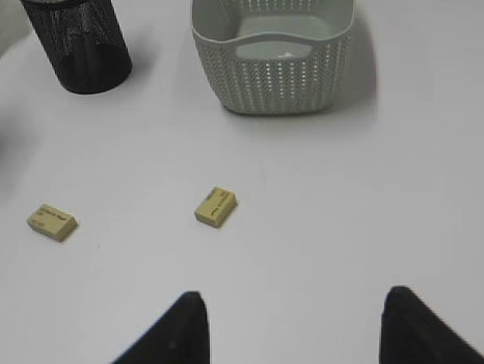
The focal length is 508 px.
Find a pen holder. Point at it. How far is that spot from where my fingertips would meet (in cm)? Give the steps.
Where the fingertips would meet: at (297, 329), depth: about 12.1 cm
Pen holder: at (77, 39), depth: about 48.1 cm
Forward = object depth - fingertip depth = 48.1 - 12.1 = 36.0 cm
Right of the fingertips: about -20.9 cm
Down from the fingertips: about -19.7 cm
Distance = sqrt(forward^2 + right^2 + down^2) = sqrt(36.0^2 + (-20.9)^2 + (-19.7)^2) = 46.1 cm
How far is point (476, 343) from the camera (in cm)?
34.2
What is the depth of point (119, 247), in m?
0.401
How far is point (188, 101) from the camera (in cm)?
50.8
